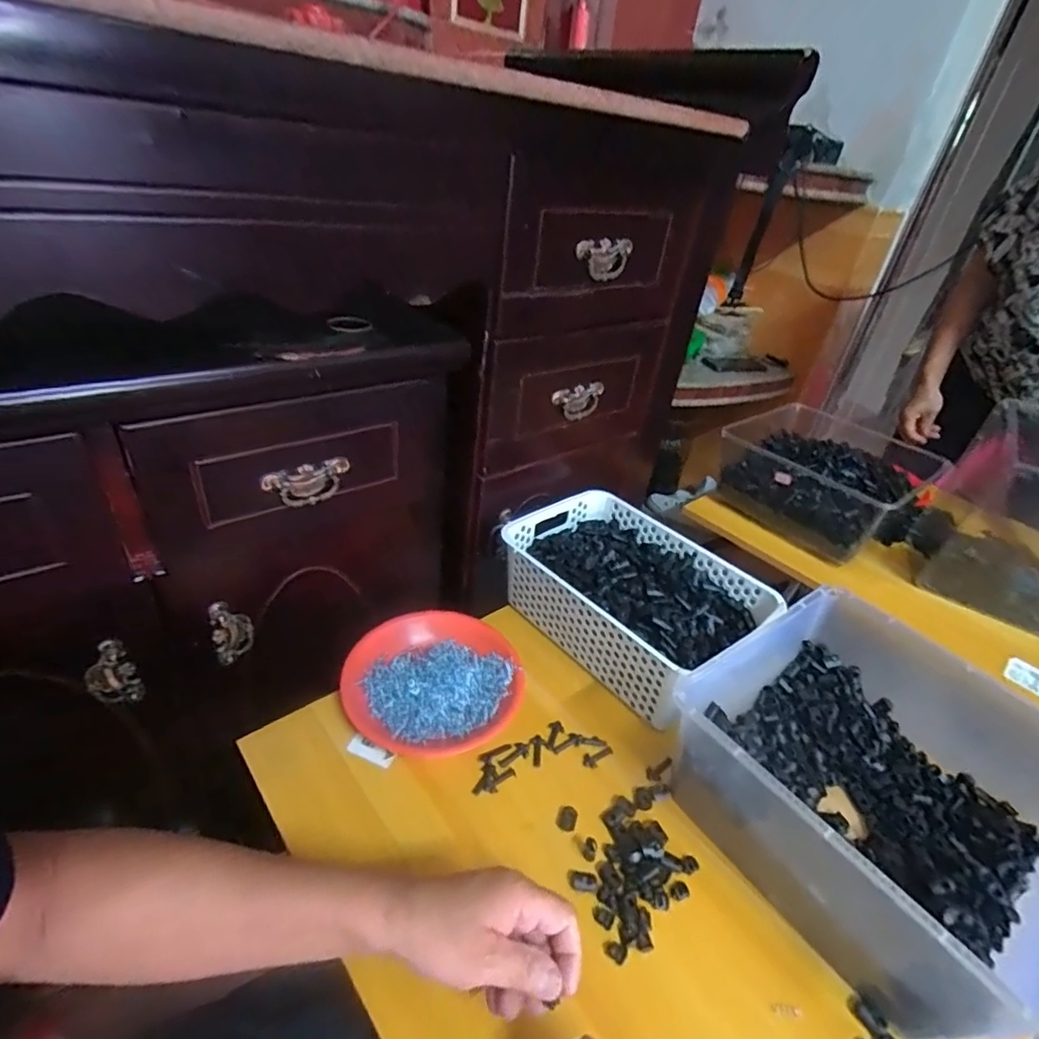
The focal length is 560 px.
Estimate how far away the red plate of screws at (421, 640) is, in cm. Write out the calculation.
Endpoints: (338, 683), (524, 683)
Real span ≈ 20.6 cm
Span in the image = 524 − 338 = 186 px
Distance = focal length × real span ÷ span in the image = 560 × 20.6 ÷ 186 = 62.0 cm
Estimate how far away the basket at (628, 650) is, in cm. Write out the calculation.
Endpoints: (508, 521), (687, 675)
Real span ≈ 29.8 cm
Span in the image = √((687 − 508)² + (675 − 521)²) = 236 px
Distance = focal length × real span ÷ span in the image = 560 × 29.8 ÷ 236 = 70.7 cm
